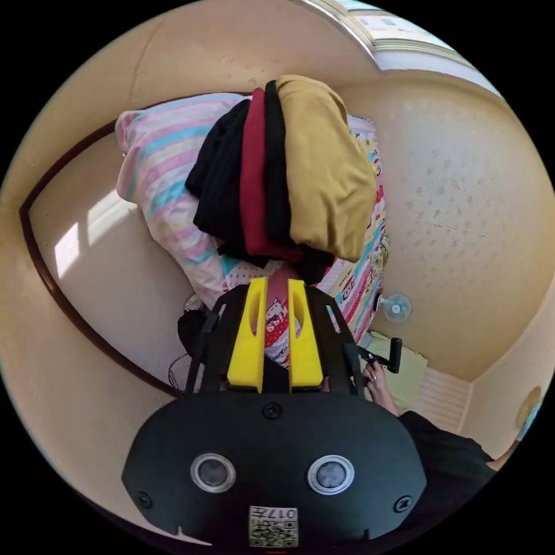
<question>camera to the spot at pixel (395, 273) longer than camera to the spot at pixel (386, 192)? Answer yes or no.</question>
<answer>Yes.</answer>
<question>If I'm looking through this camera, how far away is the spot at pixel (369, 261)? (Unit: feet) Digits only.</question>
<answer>3.7</answer>
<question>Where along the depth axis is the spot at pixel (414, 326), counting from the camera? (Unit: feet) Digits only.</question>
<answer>5.2</answer>
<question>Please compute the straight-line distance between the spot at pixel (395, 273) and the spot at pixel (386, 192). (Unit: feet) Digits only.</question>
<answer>2.8</answer>
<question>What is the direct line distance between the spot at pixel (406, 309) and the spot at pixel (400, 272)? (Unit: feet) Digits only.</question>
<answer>1.3</answer>
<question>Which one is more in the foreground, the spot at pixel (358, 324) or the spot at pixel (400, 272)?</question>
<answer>spot at pixel (358, 324)</answer>
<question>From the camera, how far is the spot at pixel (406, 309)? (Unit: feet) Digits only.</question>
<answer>4.4</answer>
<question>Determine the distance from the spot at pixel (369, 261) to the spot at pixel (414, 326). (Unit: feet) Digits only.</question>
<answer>4.5</answer>
